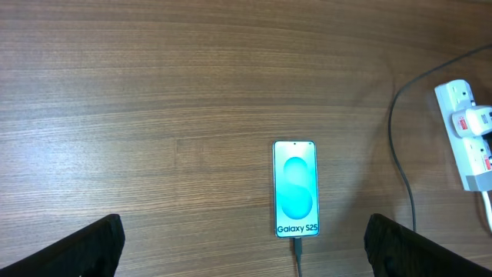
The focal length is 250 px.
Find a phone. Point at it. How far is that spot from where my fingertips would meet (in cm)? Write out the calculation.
Where the fingertips would meet: at (244, 227), depth ~ 9.5 cm
Phone: at (296, 200), depth ~ 38.1 cm
Forward = object depth - fingertip depth = 38.1 - 9.5 = 28.6 cm
Right of the fingertips ~ 7.7 cm
Down from the fingertips ~ 6.0 cm
Total distance = sqrt(forward**2 + right**2 + down**2) = sqrt(28.6**2 + 7.7**2 + 6.0**2) = 30.2 cm
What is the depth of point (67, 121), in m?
0.340
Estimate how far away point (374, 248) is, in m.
0.090
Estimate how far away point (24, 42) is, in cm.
34.4
